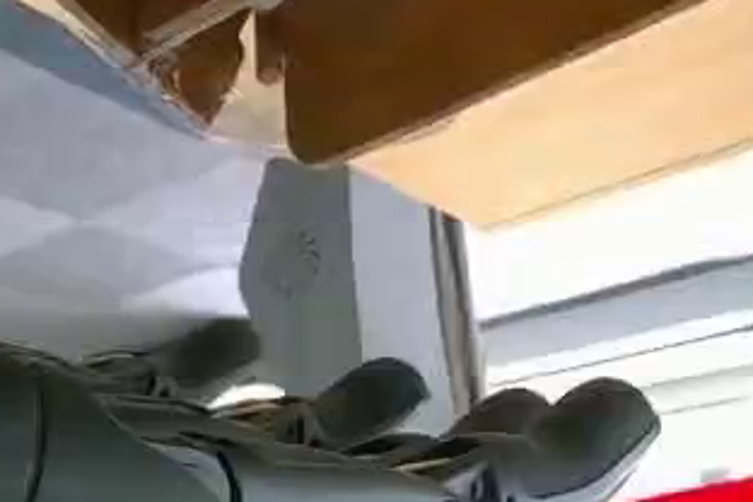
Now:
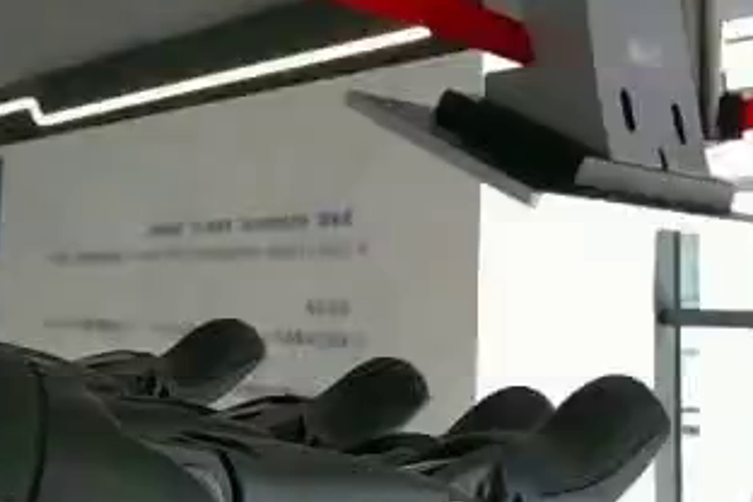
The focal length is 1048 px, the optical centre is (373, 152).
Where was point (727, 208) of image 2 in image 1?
out of view
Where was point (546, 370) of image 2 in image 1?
out of view
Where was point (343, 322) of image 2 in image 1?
out of view
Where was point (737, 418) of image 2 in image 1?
out of view
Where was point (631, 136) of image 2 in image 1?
out of view
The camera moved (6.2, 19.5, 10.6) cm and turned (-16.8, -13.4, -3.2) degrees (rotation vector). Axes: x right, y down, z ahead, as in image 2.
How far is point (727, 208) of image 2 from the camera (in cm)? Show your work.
Same point in image 1: out of view, so can't triangulate
Depth by eye ≈ 125.2 cm
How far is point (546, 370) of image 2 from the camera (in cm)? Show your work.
Same point in image 1: out of view, so can't triangulate
Depth by eye ≈ 360.3 cm
